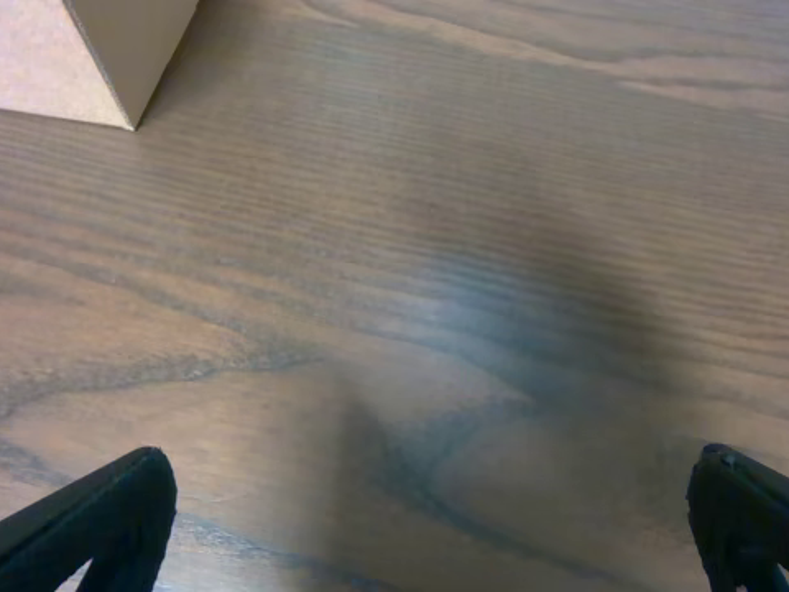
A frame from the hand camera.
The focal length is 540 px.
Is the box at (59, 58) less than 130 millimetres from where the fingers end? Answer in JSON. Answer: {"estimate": false}
